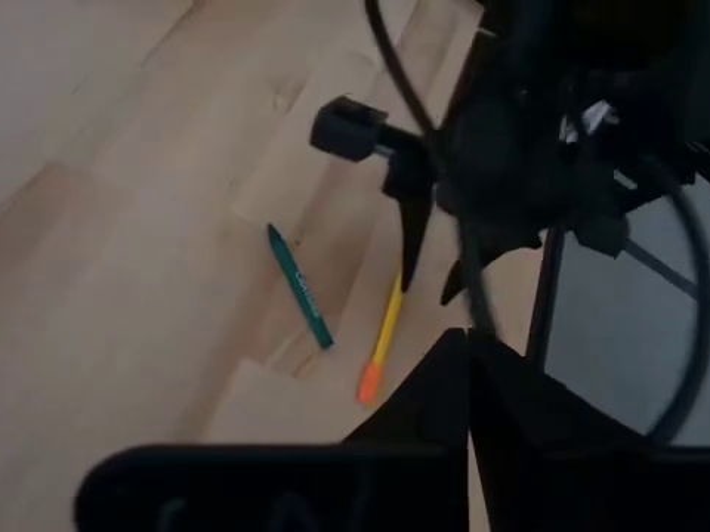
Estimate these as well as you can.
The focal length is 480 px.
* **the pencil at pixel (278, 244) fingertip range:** 9 inches
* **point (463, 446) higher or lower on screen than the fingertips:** lower
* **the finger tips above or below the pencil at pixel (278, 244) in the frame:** below
